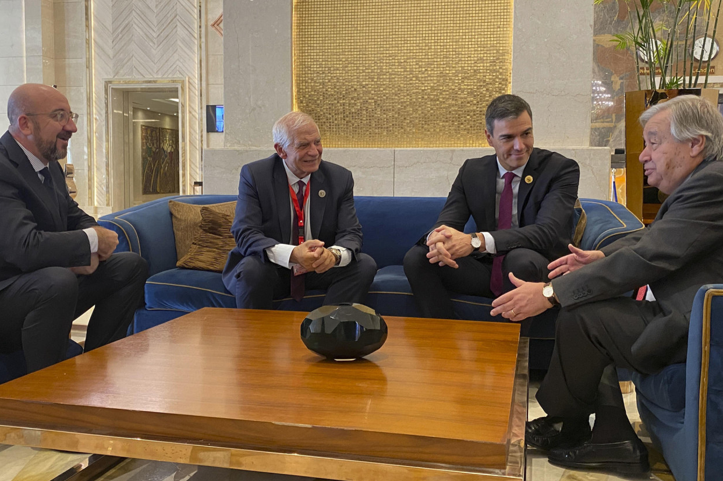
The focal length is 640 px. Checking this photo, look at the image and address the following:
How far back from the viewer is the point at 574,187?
2.76 metres

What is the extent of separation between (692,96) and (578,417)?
3.29ft

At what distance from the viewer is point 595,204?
3.02 meters

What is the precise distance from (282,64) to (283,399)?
11.3 feet

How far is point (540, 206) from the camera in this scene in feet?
9.05

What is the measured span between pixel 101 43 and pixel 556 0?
24.3ft

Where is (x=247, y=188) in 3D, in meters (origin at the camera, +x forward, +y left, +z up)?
(2.91, 0.52, 0.24)

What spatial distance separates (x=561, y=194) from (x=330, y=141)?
2.07m

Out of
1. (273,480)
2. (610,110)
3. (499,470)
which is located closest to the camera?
(499,470)

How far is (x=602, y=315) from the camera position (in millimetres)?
1799

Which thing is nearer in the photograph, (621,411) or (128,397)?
(128,397)

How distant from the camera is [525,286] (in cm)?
201

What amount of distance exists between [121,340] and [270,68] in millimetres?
2970

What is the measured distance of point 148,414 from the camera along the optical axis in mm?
1183

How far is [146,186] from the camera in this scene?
10162 mm

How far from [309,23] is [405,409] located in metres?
3.68

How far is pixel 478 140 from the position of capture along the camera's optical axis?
13.9 feet

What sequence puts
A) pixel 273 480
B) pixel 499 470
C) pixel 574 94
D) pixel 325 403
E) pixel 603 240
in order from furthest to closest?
pixel 574 94
pixel 603 240
pixel 273 480
pixel 325 403
pixel 499 470

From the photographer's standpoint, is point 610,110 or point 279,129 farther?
point 610,110

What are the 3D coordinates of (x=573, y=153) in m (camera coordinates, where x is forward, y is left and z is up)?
(3.87, -1.29, 0.53)

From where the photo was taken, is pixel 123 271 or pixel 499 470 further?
pixel 123 271

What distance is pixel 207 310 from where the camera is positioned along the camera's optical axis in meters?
2.24

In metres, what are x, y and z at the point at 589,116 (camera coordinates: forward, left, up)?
(3.93, -1.40, 0.77)
